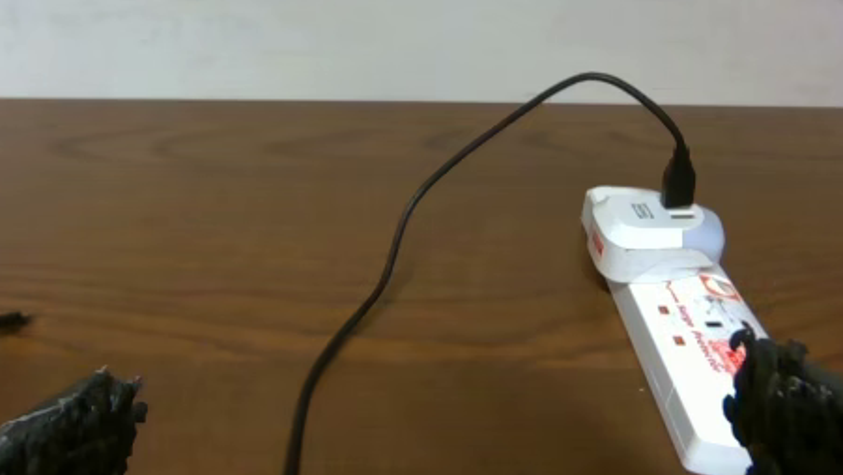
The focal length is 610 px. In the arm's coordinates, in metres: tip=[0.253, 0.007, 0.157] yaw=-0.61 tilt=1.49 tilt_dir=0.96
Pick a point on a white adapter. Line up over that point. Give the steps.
White adapter: at (655, 245)
Where the gripper would land: below the image
Error right in the image ≈ 0.131 m
Error up in the image ≈ 0.205 m
Image right, in the arm's axes = (cos(yaw), sin(yaw)) = (cos(-0.61), sin(-0.61)) = (0.820, -0.573)
Image up, in the arm's axes = (-sin(yaw), cos(yaw)) = (0.573, 0.820)
Move = error right * image right + error up * image up = 0.131 * (0.820, -0.573) + 0.205 * (0.573, 0.820) = (0.225, 0.093) m
Target = tip + move = (0.253, 0.007) + (0.225, 0.093) = (0.478, 0.100) m
Distance to move = sqrt(0.225^2 + 0.093^2) = 0.243 m
Lined up before moving (within 0.02 m)? 0.243 >= 0.02, so no
